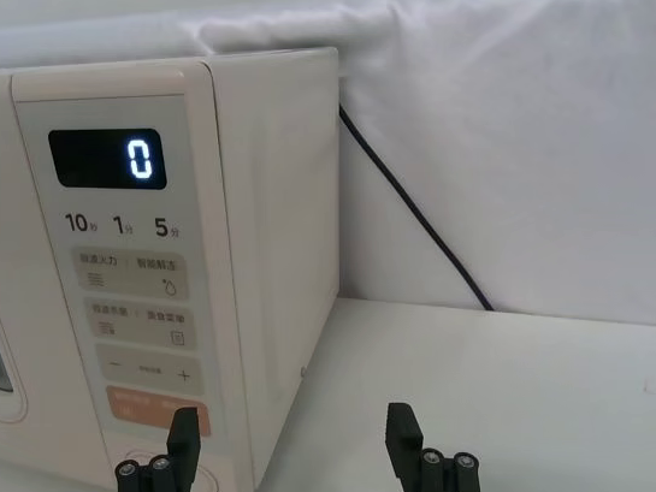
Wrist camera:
Find the real distance, not the image one, between the display at pixel 93,158 and the button at pixel 139,407. (in cm) Leave out the unit. 13
Is the display at pixel 93,158 more than 1 centimetre wide, edge to edge? Yes.
